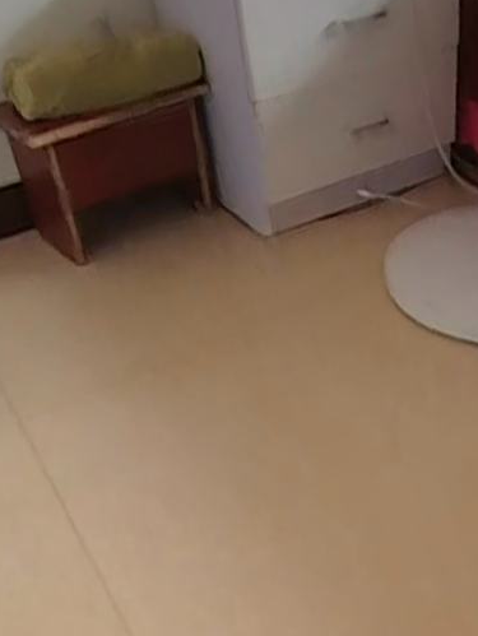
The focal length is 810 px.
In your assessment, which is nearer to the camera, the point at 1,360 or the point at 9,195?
the point at 1,360

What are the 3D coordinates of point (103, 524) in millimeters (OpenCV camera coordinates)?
(-167, 258, 1027)

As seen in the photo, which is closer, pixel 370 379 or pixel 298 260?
pixel 370 379

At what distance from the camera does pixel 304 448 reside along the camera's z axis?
45.42 inches

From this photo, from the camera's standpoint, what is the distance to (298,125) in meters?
1.392

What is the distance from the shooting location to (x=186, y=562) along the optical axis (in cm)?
96.2

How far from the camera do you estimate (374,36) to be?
1369mm

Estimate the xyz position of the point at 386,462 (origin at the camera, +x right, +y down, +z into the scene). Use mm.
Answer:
(207, 202, 1121)

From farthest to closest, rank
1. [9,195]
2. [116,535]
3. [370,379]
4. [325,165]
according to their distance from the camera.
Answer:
[9,195], [325,165], [370,379], [116,535]

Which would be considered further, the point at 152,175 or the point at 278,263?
the point at 152,175

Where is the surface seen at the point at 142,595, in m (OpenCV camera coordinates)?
(-0.108, 0.312, 0.919)

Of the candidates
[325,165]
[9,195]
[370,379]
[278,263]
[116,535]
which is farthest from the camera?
[9,195]

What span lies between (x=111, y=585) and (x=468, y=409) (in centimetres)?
53.8

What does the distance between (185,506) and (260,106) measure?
0.657 meters

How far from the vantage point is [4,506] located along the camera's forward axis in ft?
3.387

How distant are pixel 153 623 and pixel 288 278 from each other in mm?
609

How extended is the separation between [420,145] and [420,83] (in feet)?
0.405

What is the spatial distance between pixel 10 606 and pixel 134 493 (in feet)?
0.721

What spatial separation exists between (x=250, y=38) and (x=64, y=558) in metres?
0.788

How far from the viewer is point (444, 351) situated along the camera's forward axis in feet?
3.873

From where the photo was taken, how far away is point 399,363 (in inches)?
46.88

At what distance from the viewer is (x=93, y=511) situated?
1.040 metres

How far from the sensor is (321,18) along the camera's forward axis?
1294 mm
